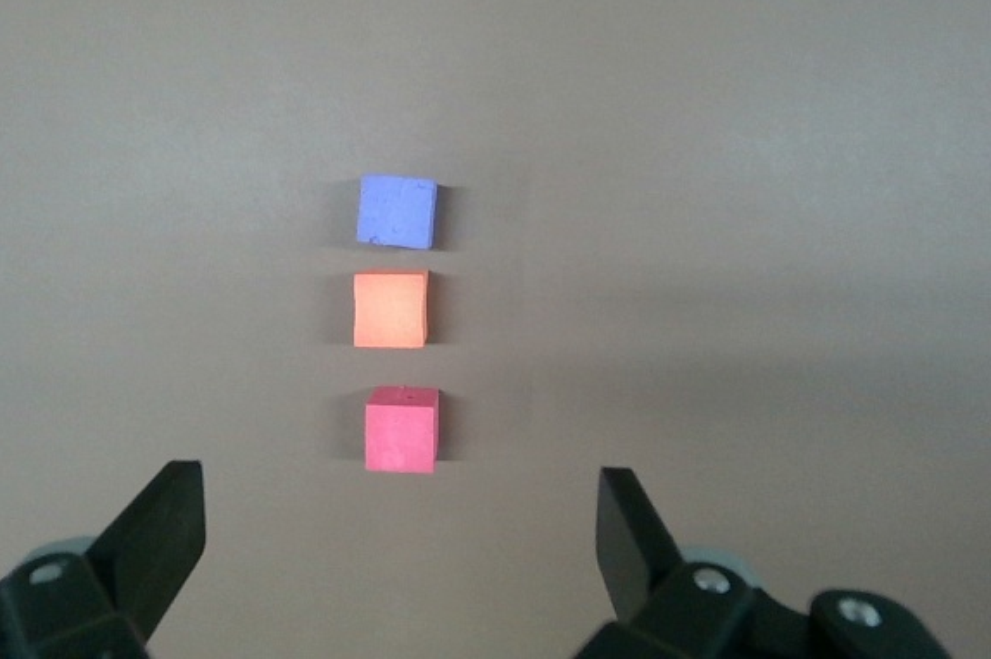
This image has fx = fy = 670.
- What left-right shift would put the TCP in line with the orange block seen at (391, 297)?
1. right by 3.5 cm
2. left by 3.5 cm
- 2
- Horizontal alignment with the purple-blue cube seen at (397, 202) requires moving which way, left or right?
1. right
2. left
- 2
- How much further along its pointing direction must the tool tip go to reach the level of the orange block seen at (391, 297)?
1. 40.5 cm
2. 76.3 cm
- 1
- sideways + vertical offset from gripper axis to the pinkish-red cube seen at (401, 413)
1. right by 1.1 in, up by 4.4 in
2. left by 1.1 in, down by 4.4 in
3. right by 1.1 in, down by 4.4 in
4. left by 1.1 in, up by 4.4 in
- 2
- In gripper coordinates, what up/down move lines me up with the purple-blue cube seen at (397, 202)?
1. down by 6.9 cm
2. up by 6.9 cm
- 2
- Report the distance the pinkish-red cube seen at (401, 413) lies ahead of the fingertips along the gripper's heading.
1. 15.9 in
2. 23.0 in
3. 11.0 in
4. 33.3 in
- 1
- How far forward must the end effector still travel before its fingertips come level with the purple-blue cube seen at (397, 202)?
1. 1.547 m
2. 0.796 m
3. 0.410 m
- 3
